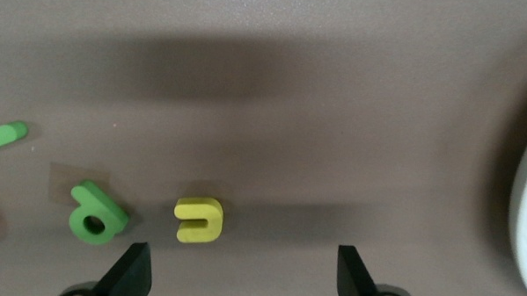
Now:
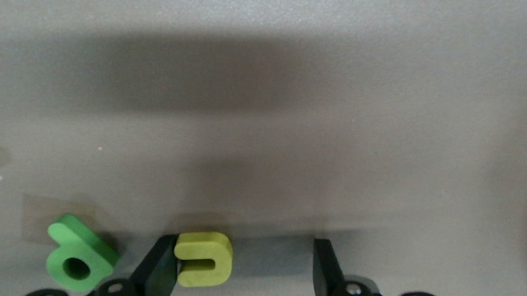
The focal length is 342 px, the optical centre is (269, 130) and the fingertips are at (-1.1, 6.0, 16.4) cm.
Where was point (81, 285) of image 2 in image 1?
[96, 239]
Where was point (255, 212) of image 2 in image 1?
[243, 182]
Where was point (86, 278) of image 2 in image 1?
[101, 233]
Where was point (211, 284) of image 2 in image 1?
[205, 240]
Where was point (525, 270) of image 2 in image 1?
[471, 236]
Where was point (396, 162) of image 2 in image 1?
[359, 141]
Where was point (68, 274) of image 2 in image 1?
[86, 229]
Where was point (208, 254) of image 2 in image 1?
[202, 214]
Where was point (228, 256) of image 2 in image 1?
[219, 217]
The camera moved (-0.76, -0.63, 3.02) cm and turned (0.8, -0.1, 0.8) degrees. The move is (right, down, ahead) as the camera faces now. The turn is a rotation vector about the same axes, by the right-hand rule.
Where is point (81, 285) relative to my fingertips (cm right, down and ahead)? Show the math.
In image 1: (96, 239)
Lens distortion: small
Without the rotation = (96, 239) rotated by (-0.8, 0.1, -0.8) degrees = (98, 247)
Disparity in y = 247 - 285 = -38 px
Pixels from centre = 247 - 130 = 117 px
Depth = (focal length * move down - pixels from centre * move ahead) / disparity = (342 * (-0.63) - 117 * 3.02) / (-38) = (-215.46 - 353.34) / (-38) = -568.8 / (-38) = 15.0 cm
Right of the camera: about -8.4 cm
Down from the camera: about 6.9 cm
From the fingertips = (right, down, depth) - fingertips = (-8.4, 6.9, 15.0) - (-1.1, 6.0, 16.4) = (-7.3, 0.9, -1.4) cm
Is that point where the fingertips would close? no
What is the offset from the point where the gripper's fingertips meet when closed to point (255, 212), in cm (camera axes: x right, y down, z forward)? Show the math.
In image 1: (243, 182)
Lens distortion: small
Without the rotation = (243, 182) rotated by (-0.8, 0.1, -0.8) degrees = (244, 187)
Disparity in y = 187 - 212 = -25 px
Pixels from centre = 187 - 130 = 57 px
Depth = (focal length * move down - pixels from centre * move ahead) / disparity = (342 * (-0.63) - 57 * 3.02) / (-25) = (-215.46 - 172.14) / (-25) = -387.6 / (-25) = 15.5 cm
Right of the camera = (x - centre x) * depth / focal length = (255 - 269) * 15.5 / 342 = -0.6 cm
Down from the camera = (y - centre y) * depth / focal length = (212 - 130) * 15.5 / 342 = 3.7 cm
From the fingertips = (right, down, depth) - fingertips = (-0.6, 3.7, 15.5) - (-1.1, 6.0, 16.4) = (0.5, -2.3, -0.9) cm
Is that point where the fingertips would close? no
